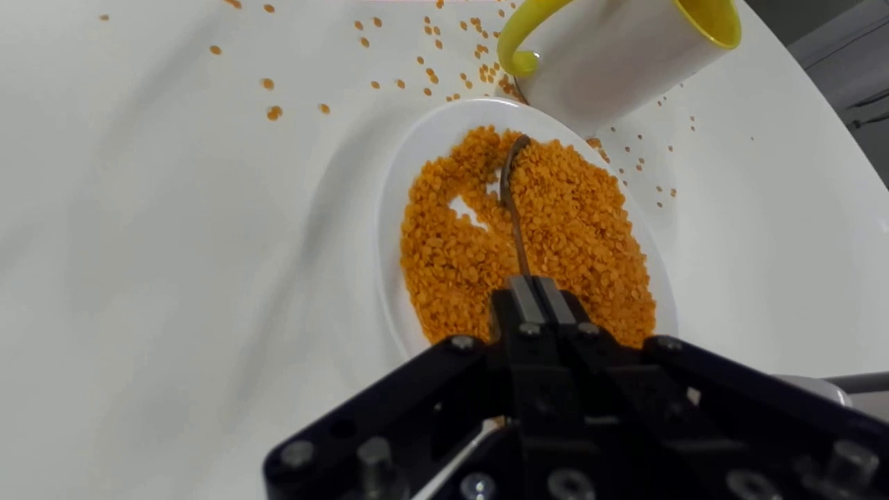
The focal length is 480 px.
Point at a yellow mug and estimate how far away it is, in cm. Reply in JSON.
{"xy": [611, 63], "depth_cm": 25.0}
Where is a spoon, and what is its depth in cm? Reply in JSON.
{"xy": [510, 207], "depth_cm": 23.6}
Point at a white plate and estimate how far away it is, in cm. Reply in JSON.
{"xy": [395, 244], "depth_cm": 19.4}
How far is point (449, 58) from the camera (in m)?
0.268
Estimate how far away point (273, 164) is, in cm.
18.8
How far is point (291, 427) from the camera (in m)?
0.160
